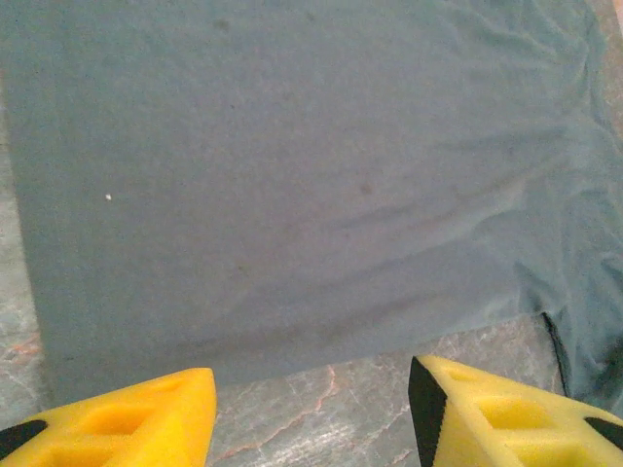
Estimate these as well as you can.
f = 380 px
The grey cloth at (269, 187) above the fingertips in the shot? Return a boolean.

true

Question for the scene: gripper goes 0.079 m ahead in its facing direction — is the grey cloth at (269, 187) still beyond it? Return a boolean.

true

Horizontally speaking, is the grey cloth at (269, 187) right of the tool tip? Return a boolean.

false

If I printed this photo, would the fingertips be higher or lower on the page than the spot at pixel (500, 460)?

higher

